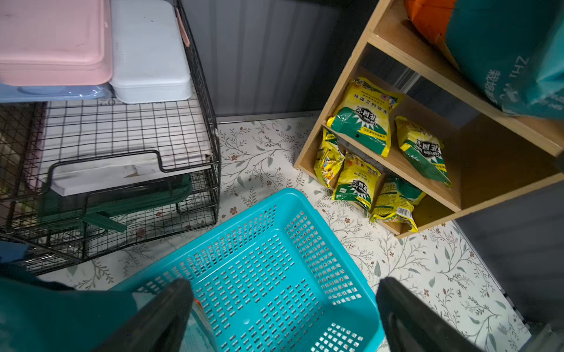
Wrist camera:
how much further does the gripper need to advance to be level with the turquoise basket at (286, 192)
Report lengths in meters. 0.251
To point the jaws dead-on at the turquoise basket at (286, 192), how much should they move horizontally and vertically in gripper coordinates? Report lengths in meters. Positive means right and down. (0.010, 0.103)
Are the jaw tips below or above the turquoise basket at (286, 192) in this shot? below
